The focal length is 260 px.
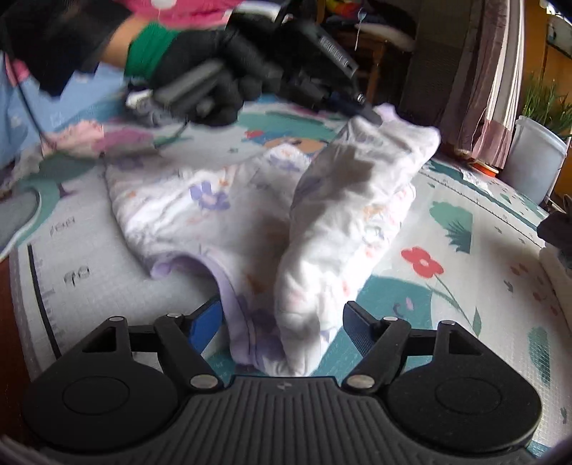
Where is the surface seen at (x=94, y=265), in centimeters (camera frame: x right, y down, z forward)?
(-17.2, 2.2, 20.3)

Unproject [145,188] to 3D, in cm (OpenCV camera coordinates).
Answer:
(-15.1, -6.0, 26.8)

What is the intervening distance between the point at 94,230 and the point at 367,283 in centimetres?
29.1

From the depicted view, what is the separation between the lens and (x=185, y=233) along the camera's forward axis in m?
0.24

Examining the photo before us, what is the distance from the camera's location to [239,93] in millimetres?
204

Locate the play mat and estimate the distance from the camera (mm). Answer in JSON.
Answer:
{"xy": [476, 250], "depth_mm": 339}

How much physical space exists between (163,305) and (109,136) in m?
0.52

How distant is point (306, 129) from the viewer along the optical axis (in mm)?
703

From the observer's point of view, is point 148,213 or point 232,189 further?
point 232,189

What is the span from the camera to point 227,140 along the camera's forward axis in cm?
52.4

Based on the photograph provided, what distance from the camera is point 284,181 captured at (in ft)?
1.15

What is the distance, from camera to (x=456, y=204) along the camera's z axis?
1.555 ft

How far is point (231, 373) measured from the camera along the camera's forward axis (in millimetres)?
157

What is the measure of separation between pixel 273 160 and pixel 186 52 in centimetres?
24.2

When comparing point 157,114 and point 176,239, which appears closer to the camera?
point 176,239

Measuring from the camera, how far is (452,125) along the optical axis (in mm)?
802

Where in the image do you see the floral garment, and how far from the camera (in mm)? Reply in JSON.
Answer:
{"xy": [272, 215], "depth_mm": 280}

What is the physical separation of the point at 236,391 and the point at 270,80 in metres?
0.23

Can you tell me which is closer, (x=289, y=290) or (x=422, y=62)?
(x=289, y=290)
